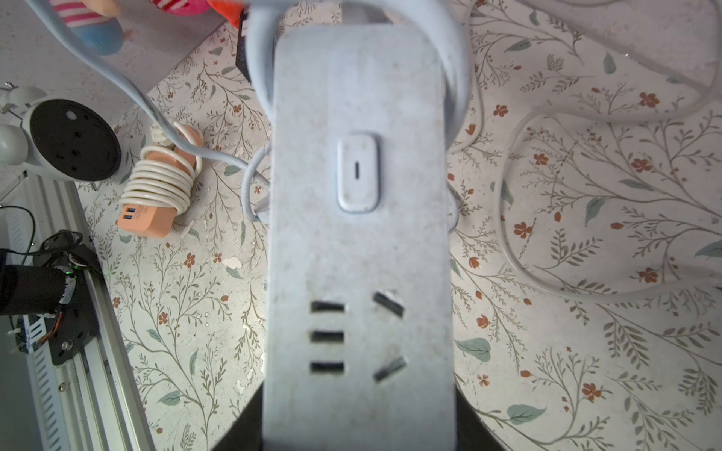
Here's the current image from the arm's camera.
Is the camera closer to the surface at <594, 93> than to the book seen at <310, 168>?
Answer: I can't see the book here.
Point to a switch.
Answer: <357, 172>
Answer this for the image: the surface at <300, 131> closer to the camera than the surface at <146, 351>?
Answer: Yes.
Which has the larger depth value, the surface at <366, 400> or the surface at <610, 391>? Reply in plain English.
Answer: Comparing the surface at <366, 400> with the surface at <610, 391>, the object at greater depth is the surface at <610, 391>.
